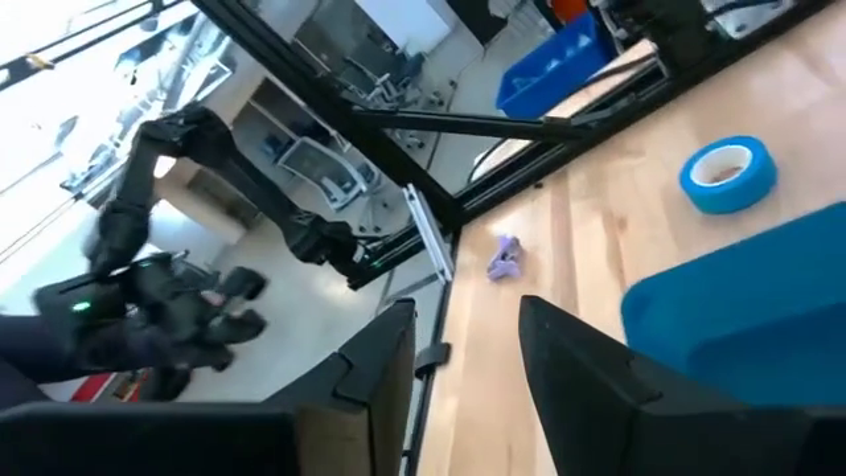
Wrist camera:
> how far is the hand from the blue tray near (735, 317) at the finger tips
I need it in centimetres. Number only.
25.2
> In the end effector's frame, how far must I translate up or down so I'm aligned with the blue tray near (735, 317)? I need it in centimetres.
down by 8.6
